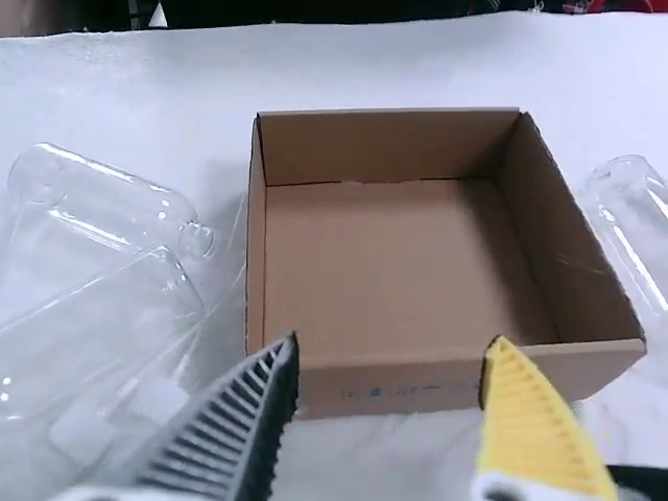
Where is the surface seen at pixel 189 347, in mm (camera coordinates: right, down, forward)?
(-68, 45, 220)

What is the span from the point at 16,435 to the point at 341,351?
0.458ft

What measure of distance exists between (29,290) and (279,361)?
0.616 feet

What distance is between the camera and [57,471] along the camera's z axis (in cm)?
18.4

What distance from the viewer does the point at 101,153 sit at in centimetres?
29.8

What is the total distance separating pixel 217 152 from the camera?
0.305 metres

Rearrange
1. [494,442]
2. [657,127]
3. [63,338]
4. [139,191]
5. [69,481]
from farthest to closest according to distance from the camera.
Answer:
[657,127] → [139,191] → [63,338] → [69,481] → [494,442]

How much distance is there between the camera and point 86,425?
19.6 centimetres

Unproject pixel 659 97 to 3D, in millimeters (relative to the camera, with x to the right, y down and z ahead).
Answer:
(260, -123, 376)

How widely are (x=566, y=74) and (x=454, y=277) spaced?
9.75 inches

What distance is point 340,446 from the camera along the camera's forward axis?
0.196 m

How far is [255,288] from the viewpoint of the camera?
0.654ft

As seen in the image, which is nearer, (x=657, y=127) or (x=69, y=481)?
(x=69, y=481)

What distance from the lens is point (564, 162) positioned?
31.9 cm

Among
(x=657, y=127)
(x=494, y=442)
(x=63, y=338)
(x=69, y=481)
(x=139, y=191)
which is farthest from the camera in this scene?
(x=657, y=127)

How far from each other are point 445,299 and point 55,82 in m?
0.314

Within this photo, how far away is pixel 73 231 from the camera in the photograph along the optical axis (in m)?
0.259

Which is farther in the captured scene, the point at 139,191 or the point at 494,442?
the point at 139,191

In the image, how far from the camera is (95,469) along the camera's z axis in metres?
0.185

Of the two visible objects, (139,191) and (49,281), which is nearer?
(49,281)

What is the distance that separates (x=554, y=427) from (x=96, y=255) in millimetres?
235

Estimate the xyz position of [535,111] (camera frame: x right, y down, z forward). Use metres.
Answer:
(0.151, -0.105, 0.354)

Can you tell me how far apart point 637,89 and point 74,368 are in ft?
1.446
